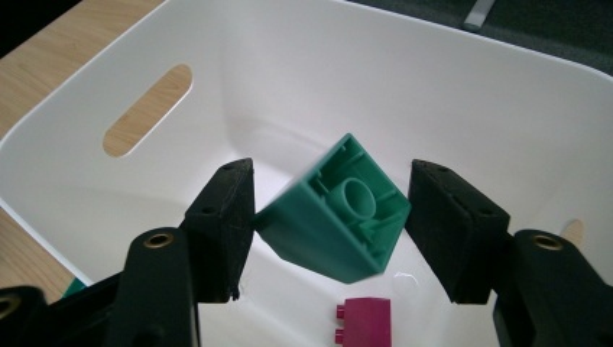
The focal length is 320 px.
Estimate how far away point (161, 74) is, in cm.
21.2
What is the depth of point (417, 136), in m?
0.224
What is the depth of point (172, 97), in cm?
36.3
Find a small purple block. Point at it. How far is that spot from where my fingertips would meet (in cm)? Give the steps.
Where the fingertips would meet: pixel (330, 191), depth ≈ 11.2 cm
Small purple block: pixel (365, 318), depth ≈ 21.0 cm
Ahead = object depth − fingertip depth = 21.0 − 11.2 = 9.8 cm
Right of the fingertips ≈ 3.1 cm
Down from the fingertips ≈ 9.1 cm
Distance = √(ahead² + right² + down²) = √(9.8² + 3.1² + 9.1²) = 13.7 cm
